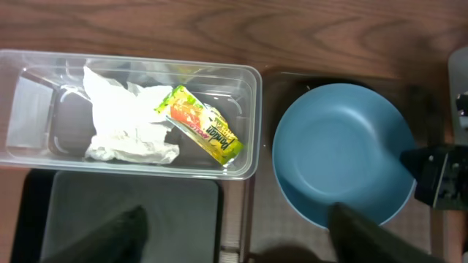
1. For the longest reach from an image edge to the round dark blue dish located at (344, 136), should the arm enter from the left or right edge?
left
2. Which side of centre, left or right, is the only one the part of the round dark blue dish located at (344, 136) is absent from?
left
